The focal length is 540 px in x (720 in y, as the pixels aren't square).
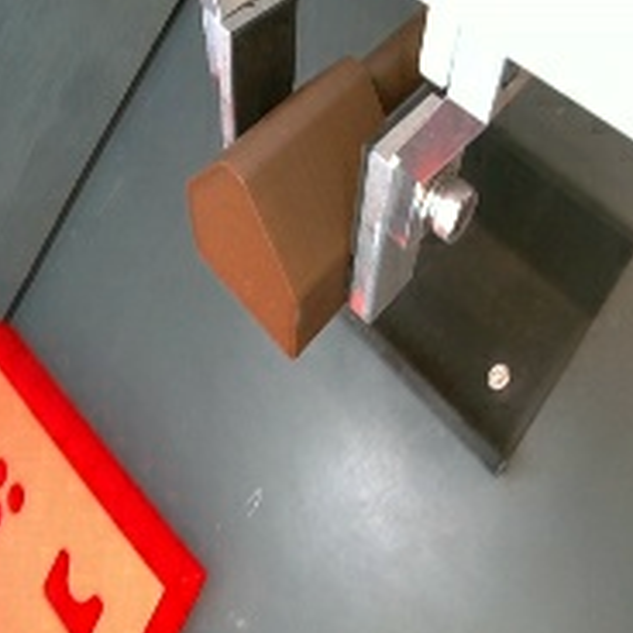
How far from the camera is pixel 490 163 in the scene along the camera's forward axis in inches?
11.33

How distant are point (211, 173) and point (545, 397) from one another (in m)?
0.217

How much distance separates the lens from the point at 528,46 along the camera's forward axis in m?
0.073

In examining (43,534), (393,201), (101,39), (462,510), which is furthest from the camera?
(101,39)

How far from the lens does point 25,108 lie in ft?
1.249

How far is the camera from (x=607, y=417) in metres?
0.280

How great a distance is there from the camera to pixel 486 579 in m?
0.285

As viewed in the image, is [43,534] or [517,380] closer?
[517,380]

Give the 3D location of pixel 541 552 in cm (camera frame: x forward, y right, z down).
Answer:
(27.9, 11.4, 9.0)

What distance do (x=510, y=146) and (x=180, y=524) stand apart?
0.846 feet

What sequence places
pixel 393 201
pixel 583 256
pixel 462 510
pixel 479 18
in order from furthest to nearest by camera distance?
pixel 462 510
pixel 583 256
pixel 393 201
pixel 479 18

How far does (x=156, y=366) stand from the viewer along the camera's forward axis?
0.368 metres

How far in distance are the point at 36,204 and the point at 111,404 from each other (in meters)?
0.133

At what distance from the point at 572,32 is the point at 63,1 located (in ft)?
1.303

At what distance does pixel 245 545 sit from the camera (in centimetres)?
32.9

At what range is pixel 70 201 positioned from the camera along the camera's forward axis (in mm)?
414

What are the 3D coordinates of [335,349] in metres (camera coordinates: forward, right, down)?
(0.330, 0.011, 0.015)

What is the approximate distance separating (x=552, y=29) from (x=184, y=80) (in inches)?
14.38

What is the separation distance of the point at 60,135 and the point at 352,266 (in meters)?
0.338

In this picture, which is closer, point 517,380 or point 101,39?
point 517,380

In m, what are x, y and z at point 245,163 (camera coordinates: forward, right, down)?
(0.124, -0.016, -0.026)

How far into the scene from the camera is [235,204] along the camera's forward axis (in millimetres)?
128

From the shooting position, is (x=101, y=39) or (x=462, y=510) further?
(x=101, y=39)
